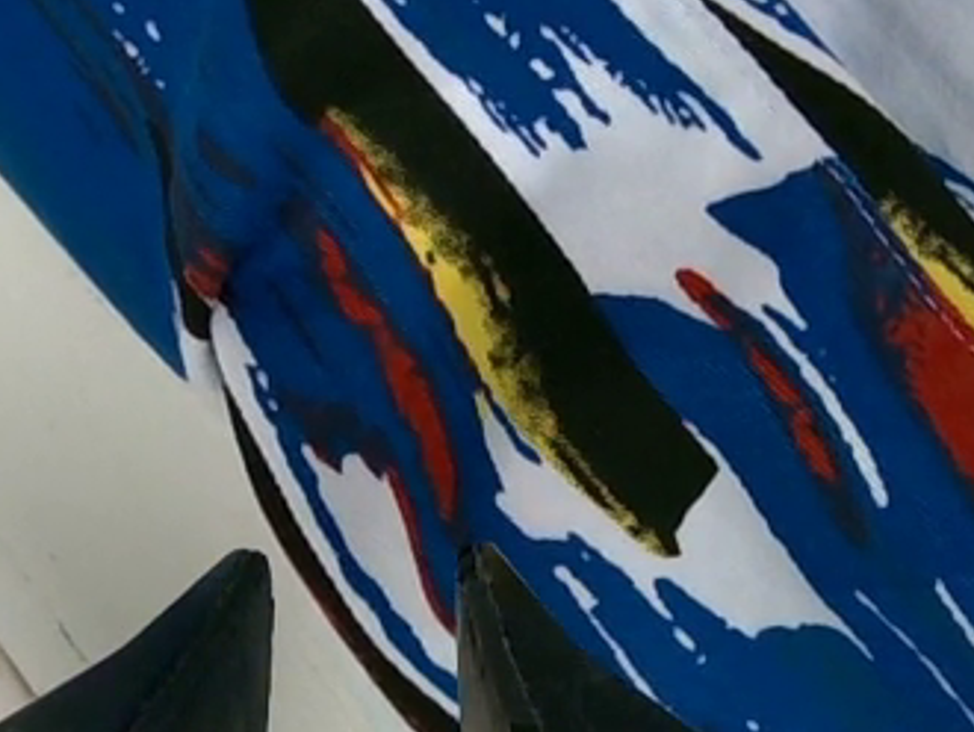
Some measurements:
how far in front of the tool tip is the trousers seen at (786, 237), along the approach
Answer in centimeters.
~5.8 cm.
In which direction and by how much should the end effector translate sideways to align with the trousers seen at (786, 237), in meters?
Right: 0.066 m.
